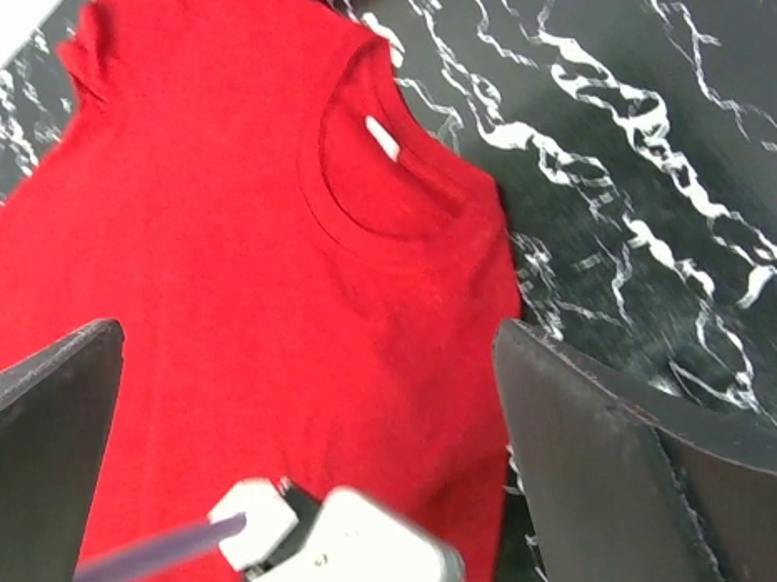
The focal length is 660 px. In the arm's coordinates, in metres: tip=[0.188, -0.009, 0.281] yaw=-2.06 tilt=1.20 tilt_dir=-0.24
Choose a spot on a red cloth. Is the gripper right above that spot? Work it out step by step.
Red cloth: at (309, 287)
Spot straight below the gripper: (569, 385)
Error right in the image ≈ -0.171 m
Error up in the image ≈ 0.076 m
Image right, in the arm's axes = (cos(yaw), sin(yaw)) = (cos(-2.06), sin(-2.06)) = (-0.470, -0.883)
Image up, in the arm's axes = (-sin(yaw), cos(yaw)) = (0.883, -0.470)
Move = error right × image right + error up × image up = -0.171 × (-0.470, -0.883) + 0.076 × (0.883, -0.470) = (0.147, 0.115) m
New position = tip + move = (0.188, -0.009) + (0.147, 0.115) = (0.335, 0.106) m
Length of the move = √(0.147² + 0.115²) = 0.187 m
Lined up (within 0.02 m)? 0.187 ≥ 0.02, so no
